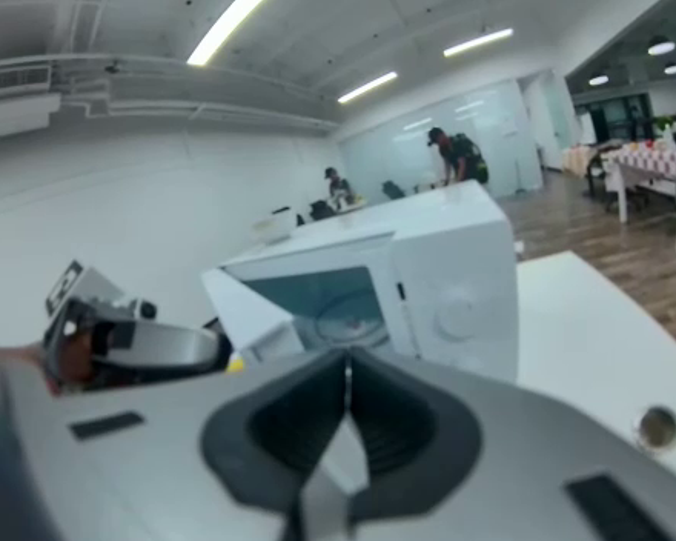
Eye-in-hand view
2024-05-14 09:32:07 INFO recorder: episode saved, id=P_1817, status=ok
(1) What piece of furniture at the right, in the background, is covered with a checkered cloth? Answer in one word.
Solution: Table
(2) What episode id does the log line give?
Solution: P_1817
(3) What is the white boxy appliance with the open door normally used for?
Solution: Heating food
(4) Say which is more distant from the camera: the spot at (538, 88) or the spot at (139, 199).
Solution: the spot at (538, 88)
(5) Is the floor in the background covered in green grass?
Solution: No, the floor looks like brown wood.
